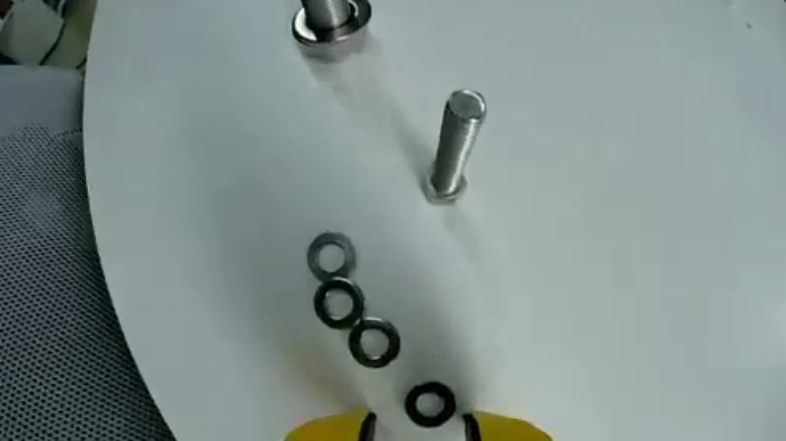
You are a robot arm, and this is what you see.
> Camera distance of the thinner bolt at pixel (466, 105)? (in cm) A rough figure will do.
roughly 7 cm
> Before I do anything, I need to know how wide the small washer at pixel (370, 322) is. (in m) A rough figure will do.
roughly 0.02 m
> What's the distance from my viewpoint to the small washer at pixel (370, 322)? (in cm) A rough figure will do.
roughly 12 cm
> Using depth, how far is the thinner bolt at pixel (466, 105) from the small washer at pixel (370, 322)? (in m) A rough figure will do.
roughly 0.08 m
